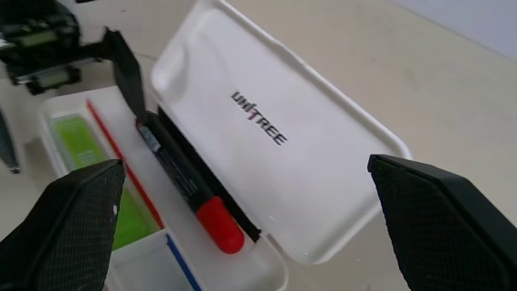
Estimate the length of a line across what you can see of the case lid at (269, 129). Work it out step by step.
Real size ≈ 8.3 cm
Edges: (225, 185), (315, 73)
Size in pixels = √((315 - 225)² + (185 - 73)²) = 144 px
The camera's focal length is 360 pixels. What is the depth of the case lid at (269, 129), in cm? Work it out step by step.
Distance from the camera = focal length · real size / size in pixels = 360 · 8.3 / 144 = 20.8 cm
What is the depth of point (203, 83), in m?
0.237
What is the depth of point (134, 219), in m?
0.199
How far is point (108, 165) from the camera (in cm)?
9.3
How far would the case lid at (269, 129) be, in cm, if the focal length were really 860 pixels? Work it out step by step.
Distance from the camera = focal length · real size / size in pixels = 860 · 8.3 / 144 = 49.6 cm
